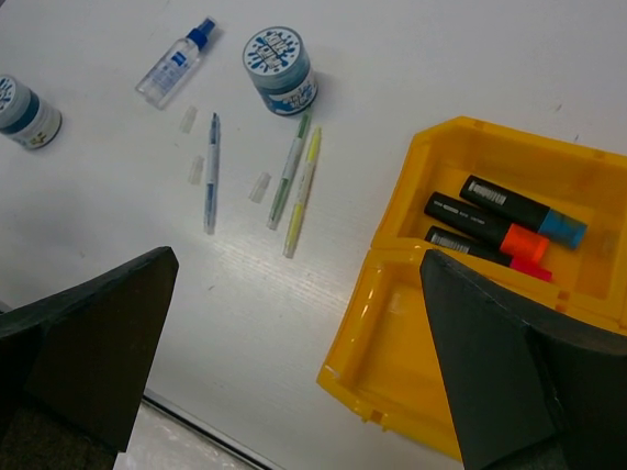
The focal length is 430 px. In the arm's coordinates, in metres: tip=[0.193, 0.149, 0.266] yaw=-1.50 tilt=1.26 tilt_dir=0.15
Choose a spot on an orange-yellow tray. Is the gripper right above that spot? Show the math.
Orange-yellow tray: pixel (380, 368)
Going straight down, the gripper lands at: (372, 325)
Offset right in the picture ≈ 0.002 m
Offset up in the picture ≈ -0.032 m
Picture right, in the arm's axes = (cos(yaw), sin(yaw)) = (cos(-1.50), sin(-1.50)) = (0.071, -0.997)
Picture up, in the arm's axes = (-sin(yaw), cos(yaw)) = (0.997, 0.071)
Move = offset right · picture right + offset up · picture up = 0.002 · (0.071, -0.997) + (-0.032) · (0.997, 0.071) = (-0.032, -0.004) m
New position = tip + move = (0.193, 0.149) + (-0.032, -0.004) = (0.161, 0.145) m
Distance to move = √((-0.032)² + (-0.004)²) = 0.032 m
Lined up (within 0.02 m)? 0.032 ≥ 0.02, so no
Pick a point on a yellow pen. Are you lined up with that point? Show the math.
Yellow pen: pixel (311, 159)
Going straight down, the gripper lands at: (372, 325)
Offset right in the picture ≈ -0.058 m
Offset up in the picture ≈ 0.171 m
Picture right, in the arm's axes = (cos(yaw), sin(yaw)) = (cos(-1.50), sin(-1.50)) = (0.071, -0.997)
Picture up, in the arm's axes = (-sin(yaw), cos(yaw)) = (0.997, 0.071)
Move = offset right · picture right + offset up · picture up = -0.058 · (0.071, -0.997) + 0.171 · (0.997, 0.071) = (0.166, 0.070) m
New position = tip + move = (0.193, 0.149) + (0.166, 0.070) = (0.359, 0.219) m
Distance to move = √(0.166² + 0.070²) = 0.180 m
Lined up (within 0.02 m)? 0.180 ≥ 0.02, so no
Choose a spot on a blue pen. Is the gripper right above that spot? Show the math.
Blue pen: pixel (213, 137)
Going straight down, the gripper lands at: (372, 325)
Offset right in the picture ≈ -0.171 m
Offset up in the picture ≈ 0.211 m
Picture right, in the arm's axes = (cos(yaw), sin(yaw)) = (cos(-1.50), sin(-1.50)) = (0.071, -0.997)
Picture up, in the arm's axes = (-sin(yaw), cos(yaw)) = (0.997, 0.071)
Move = offset right · picture right + offset up · picture up = -0.171 · (0.071, -0.997) + 0.211 · (0.997, 0.071) = (0.198, 0.185) m
New position = tip + move = (0.193, 0.149) + (0.198, 0.185) = (0.391, 0.334) m
Distance to move = √(0.198² + 0.185²) = 0.271 m
Lined up (within 0.02 m)? 0.271 ≥ 0.02, so no
